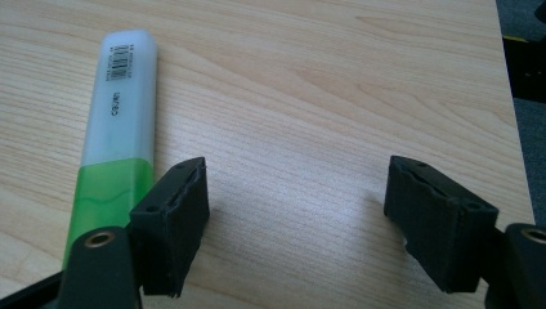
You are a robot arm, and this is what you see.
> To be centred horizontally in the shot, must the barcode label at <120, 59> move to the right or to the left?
Right
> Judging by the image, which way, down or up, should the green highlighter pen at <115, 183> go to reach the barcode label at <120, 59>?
Up
